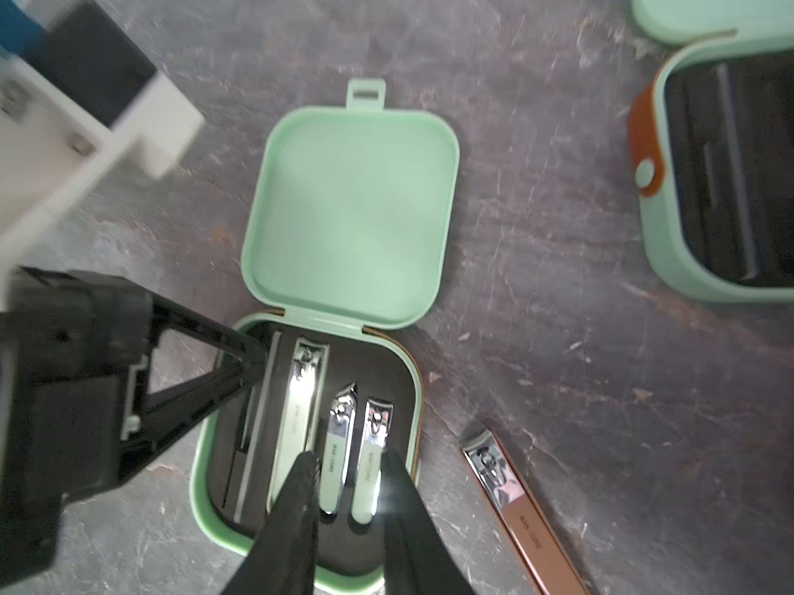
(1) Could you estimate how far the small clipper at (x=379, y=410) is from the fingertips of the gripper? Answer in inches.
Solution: 3.1 inches
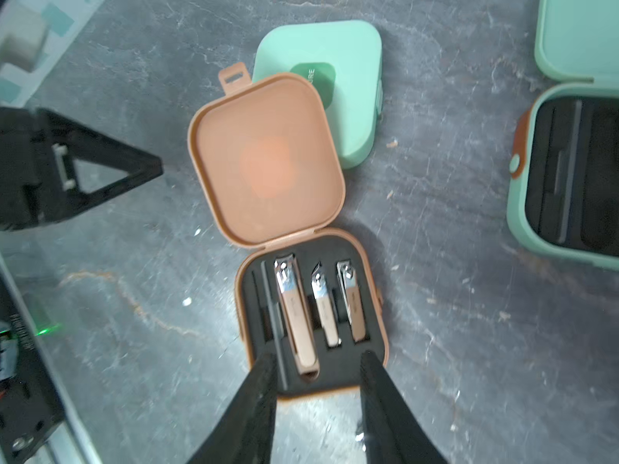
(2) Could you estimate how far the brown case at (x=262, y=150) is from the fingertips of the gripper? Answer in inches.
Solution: 5.9 inches
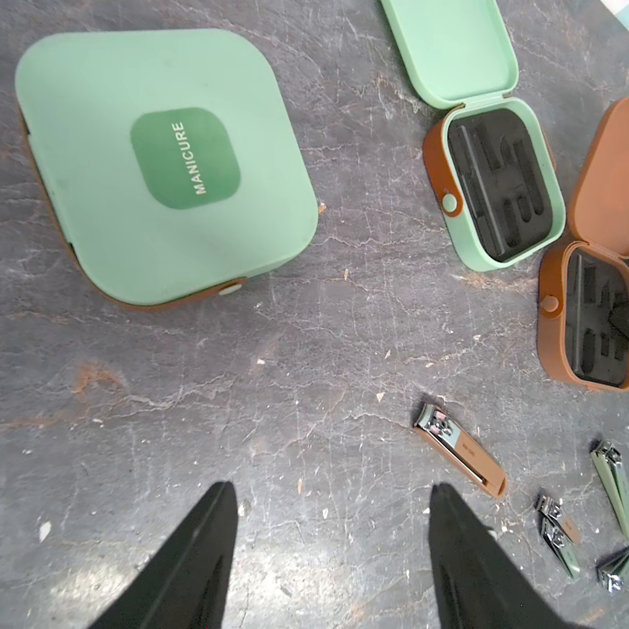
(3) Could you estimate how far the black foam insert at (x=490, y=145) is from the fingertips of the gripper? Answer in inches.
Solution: 10.2 inches
